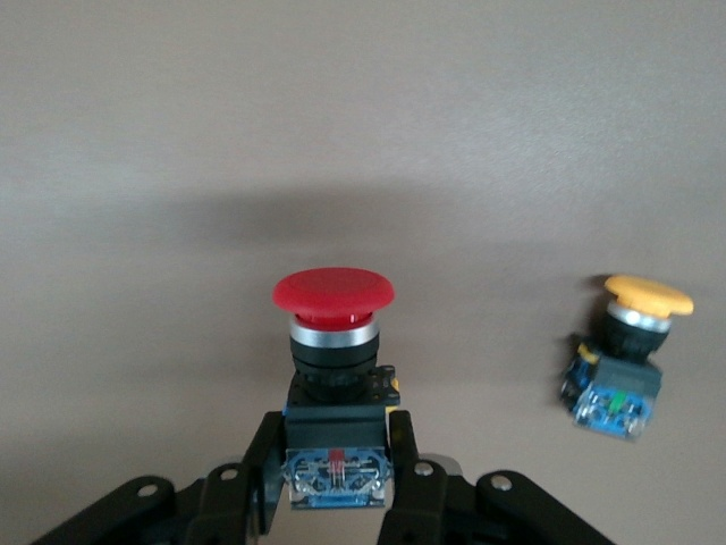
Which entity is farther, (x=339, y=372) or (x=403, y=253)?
(x=403, y=253)

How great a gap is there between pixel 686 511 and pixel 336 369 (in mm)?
257

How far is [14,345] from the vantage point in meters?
0.279

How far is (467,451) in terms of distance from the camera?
26.2 centimetres

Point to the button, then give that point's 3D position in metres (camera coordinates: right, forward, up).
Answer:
[335, 341], at (-0.009, 0.131, -0.020)

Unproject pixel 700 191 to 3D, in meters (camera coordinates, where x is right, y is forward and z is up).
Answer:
(0.168, 0.218, 0.042)

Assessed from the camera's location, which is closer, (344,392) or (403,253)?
(344,392)

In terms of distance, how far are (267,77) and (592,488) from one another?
0.298 metres

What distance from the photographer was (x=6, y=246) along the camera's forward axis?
264 millimetres

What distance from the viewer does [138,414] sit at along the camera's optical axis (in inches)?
11.04

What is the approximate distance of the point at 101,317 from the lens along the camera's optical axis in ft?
0.880

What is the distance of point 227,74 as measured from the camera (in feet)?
0.751

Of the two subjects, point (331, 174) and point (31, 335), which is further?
point (31, 335)

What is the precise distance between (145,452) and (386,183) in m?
0.233

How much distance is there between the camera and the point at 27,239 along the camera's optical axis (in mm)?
262

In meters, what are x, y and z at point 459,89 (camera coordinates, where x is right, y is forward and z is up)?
(0.047, 0.219, 0.093)

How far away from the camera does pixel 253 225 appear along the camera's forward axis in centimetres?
24.5

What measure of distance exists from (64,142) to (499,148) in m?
0.241
